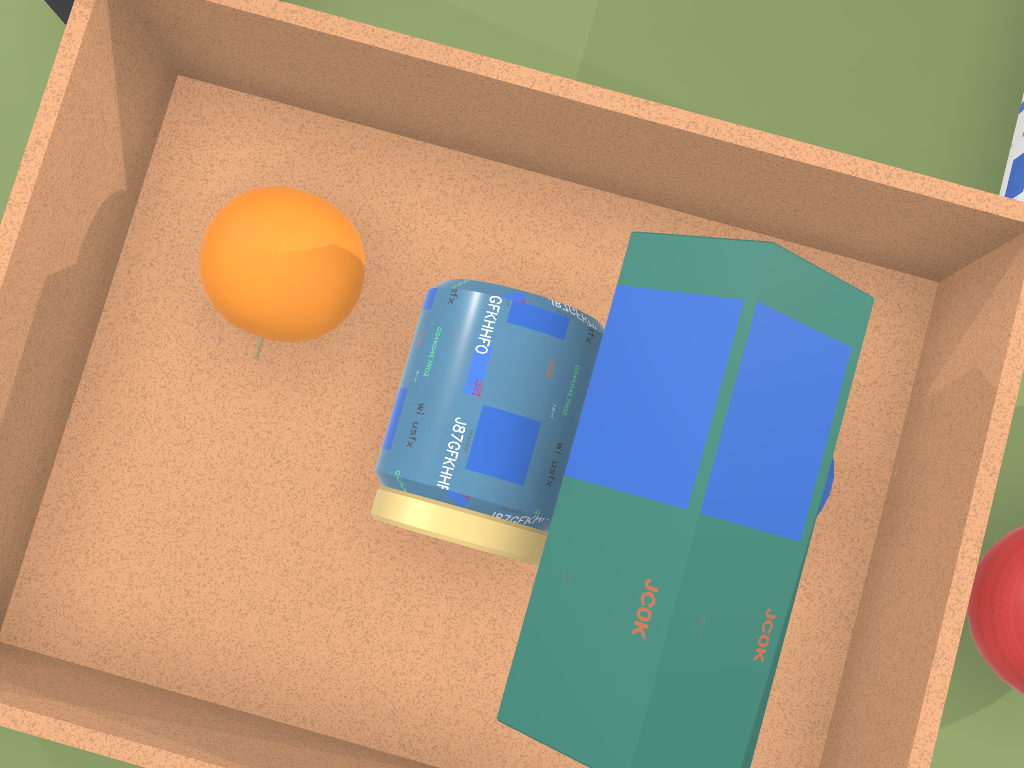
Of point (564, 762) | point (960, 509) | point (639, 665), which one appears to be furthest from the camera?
point (564, 762)

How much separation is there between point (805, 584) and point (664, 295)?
7.25 inches

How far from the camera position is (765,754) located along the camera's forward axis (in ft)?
1.969

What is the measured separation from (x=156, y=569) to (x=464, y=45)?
11.59 inches

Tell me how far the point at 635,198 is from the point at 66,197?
0.261 m

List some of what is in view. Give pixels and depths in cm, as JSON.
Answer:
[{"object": "box", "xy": [686, 505], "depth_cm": 47.1}]

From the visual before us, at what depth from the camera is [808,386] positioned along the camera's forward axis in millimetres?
499

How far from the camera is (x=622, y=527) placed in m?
0.490

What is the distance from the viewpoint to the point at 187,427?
0.616 m

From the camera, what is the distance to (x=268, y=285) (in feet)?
1.814

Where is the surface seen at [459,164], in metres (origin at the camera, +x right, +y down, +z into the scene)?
(-0.026, -0.107, 0.631)

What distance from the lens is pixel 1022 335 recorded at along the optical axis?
19.86 inches

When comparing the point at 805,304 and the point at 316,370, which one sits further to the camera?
the point at 316,370

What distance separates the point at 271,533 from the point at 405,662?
0.287 ft

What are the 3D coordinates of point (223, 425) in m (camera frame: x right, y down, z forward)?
(-0.137, 0.020, 0.617)

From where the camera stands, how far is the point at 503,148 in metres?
0.606

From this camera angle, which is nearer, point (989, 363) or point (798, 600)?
point (989, 363)

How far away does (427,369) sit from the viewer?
0.546 metres
